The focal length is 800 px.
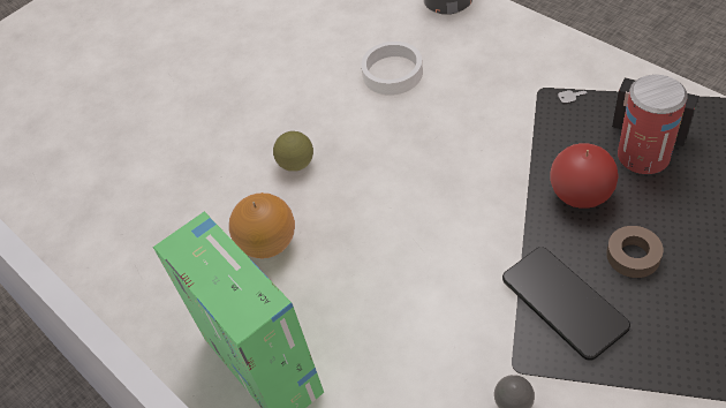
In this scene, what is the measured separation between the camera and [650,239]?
960 mm

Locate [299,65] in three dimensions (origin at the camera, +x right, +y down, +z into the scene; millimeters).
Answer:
(-100, -218, 1250)

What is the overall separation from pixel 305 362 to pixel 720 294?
482mm

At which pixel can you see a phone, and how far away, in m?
[566,303], 0.934 m

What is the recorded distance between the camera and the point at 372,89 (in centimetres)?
119.4

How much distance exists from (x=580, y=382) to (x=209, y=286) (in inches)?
16.43

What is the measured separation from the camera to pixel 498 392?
33.59 inches

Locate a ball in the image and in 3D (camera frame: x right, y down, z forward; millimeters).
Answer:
[514, 395], at (157, 199, 842)

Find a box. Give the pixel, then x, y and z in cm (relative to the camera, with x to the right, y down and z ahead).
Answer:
(242, 317), at (-11.2, 10.6, 75.1)

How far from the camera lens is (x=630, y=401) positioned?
0.866 m

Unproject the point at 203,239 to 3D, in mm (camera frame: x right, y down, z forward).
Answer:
(-162, 36, 812)

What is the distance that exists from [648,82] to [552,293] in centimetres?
28.3

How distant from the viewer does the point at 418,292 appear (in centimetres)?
97.8

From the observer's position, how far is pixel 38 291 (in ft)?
2.072

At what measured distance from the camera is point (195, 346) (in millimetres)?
968

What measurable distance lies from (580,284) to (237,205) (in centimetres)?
42.5

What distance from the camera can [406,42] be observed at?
1.254 m
